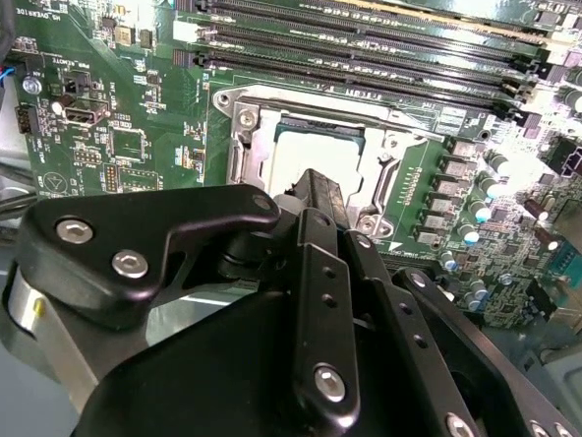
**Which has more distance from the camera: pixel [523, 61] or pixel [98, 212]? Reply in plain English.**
My answer is pixel [523, 61].

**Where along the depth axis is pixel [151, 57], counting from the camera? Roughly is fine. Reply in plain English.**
It's 171 mm away.

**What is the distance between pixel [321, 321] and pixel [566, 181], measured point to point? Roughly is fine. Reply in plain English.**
About 189 mm, straight-line.

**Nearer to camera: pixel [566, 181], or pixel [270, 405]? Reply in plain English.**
Looks like pixel [270, 405].

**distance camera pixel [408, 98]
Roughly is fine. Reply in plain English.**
Estimated at 178 mm.

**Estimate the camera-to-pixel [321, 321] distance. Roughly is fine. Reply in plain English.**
It's about 74 mm away.

